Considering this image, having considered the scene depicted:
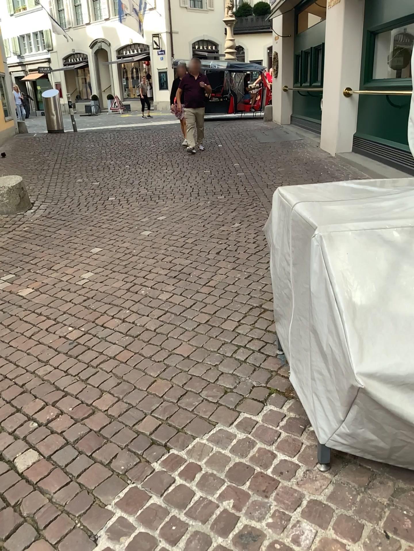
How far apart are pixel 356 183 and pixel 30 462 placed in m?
1.75

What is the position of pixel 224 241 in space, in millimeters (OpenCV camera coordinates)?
(162, -254, 4090)

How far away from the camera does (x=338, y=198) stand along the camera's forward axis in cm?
168

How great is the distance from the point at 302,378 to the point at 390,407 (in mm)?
567

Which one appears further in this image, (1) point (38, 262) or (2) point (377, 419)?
(1) point (38, 262)

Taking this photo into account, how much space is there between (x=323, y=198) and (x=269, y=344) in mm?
1084

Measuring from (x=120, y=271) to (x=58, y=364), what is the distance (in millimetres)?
1238

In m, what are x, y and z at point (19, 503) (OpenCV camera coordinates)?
(-0.71, 0.90, 1.76)

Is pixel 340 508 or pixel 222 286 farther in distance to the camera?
pixel 222 286

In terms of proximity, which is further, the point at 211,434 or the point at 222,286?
the point at 222,286

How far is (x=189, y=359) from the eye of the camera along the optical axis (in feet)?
8.20

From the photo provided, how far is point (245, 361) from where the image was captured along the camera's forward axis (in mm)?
2412

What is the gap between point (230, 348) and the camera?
8.32 ft

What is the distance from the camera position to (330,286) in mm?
1397

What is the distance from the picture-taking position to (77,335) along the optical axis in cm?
287

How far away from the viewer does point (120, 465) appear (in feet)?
6.08

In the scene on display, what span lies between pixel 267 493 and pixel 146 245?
284 cm

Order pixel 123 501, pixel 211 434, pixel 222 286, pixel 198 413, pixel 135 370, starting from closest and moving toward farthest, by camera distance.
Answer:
pixel 123 501 < pixel 211 434 < pixel 198 413 < pixel 135 370 < pixel 222 286

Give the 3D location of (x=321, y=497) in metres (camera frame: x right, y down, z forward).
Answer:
(0.40, 0.80, 1.60)

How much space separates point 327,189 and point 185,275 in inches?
74.7

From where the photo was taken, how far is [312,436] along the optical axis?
1.86 meters

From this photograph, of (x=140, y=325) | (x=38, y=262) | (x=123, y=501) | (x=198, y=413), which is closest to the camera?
(x=123, y=501)

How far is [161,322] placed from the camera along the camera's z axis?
2.89 metres
